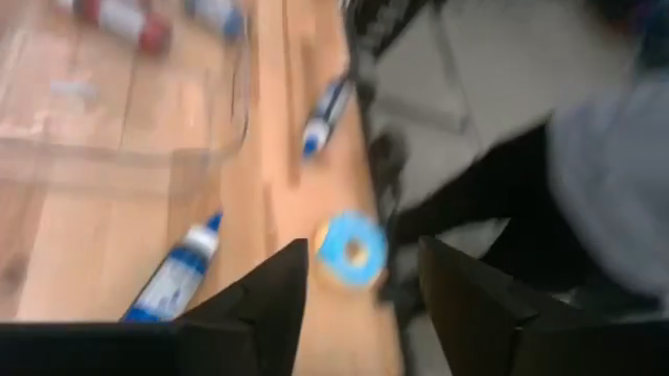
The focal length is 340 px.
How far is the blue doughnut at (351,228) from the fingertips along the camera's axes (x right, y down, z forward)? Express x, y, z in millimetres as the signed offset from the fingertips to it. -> (6, 20, 257)
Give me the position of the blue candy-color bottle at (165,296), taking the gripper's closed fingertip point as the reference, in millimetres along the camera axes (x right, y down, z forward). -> (-137, 59, 141)
